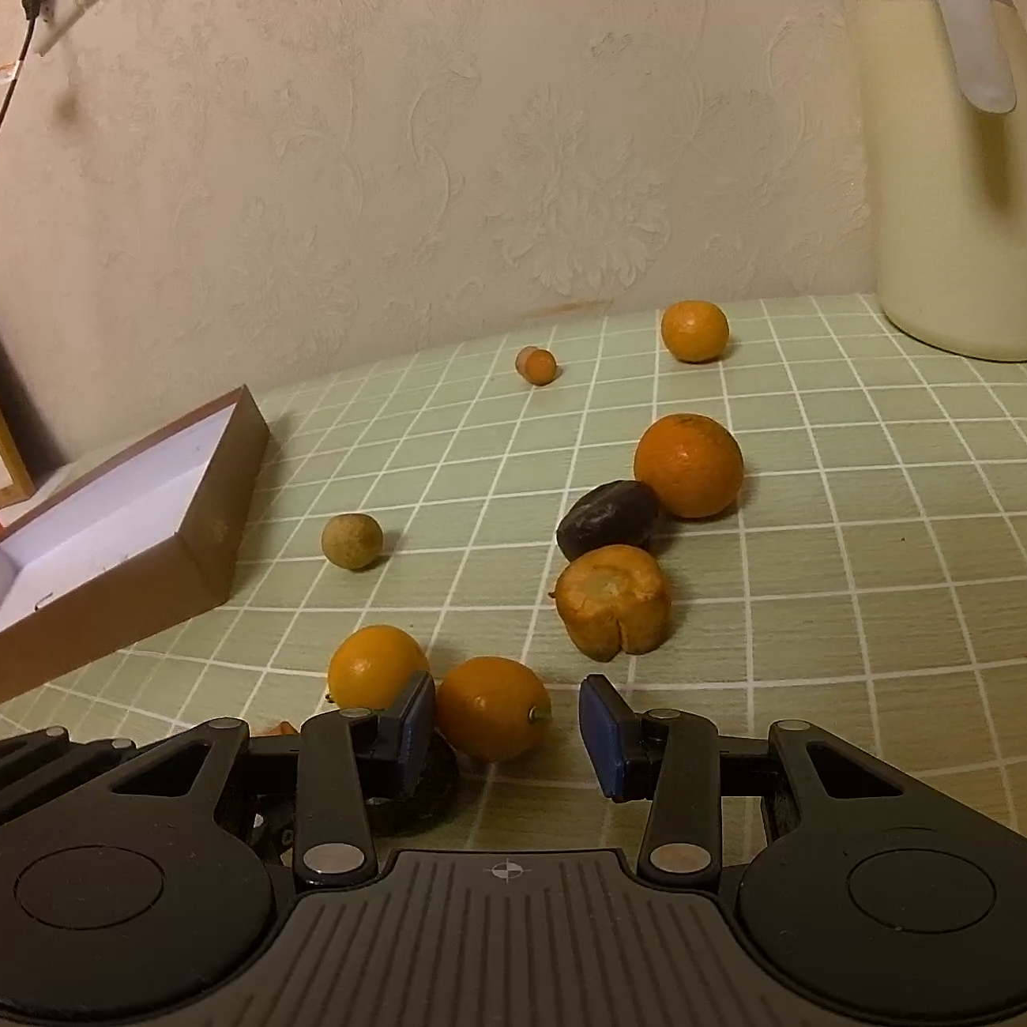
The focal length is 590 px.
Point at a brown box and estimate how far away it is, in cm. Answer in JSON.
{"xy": [49, 583], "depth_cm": 37.7}
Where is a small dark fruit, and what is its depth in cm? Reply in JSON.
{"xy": [619, 511], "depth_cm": 20.1}
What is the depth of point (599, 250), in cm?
39.7
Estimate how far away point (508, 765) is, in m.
0.168
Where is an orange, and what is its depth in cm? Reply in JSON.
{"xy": [690, 461], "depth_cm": 20.5}
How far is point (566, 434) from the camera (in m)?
0.299
